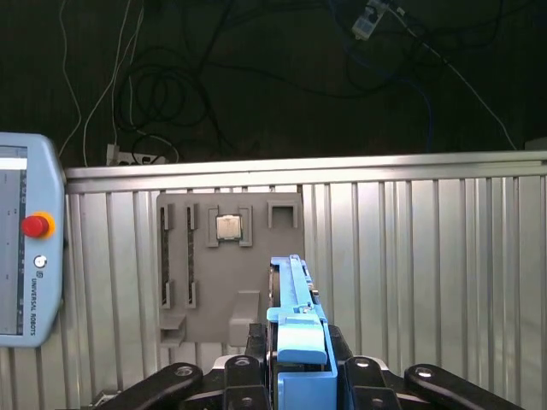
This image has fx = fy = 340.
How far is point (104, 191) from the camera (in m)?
0.487
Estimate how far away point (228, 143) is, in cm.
131.3
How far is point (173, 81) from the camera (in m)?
1.301
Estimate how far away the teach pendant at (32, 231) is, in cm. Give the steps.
Actual size ~ 29.2 cm
Edge pixels: (32, 134), (32, 347)
Size in pixels = 347 - 134 = 213 px
Distance from the camera = focal length * actual size / size in pixels = 340 * 29.2 / 213 = 46.6 cm
